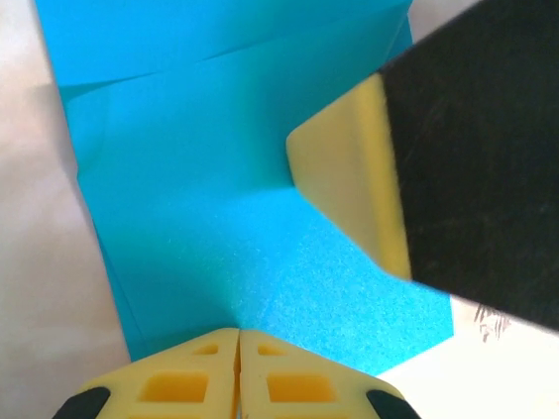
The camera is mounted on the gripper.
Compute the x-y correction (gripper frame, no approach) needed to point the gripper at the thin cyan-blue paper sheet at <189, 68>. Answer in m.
left 0.011 m, up 0.062 m
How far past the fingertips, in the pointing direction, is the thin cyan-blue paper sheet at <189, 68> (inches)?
0.8 in
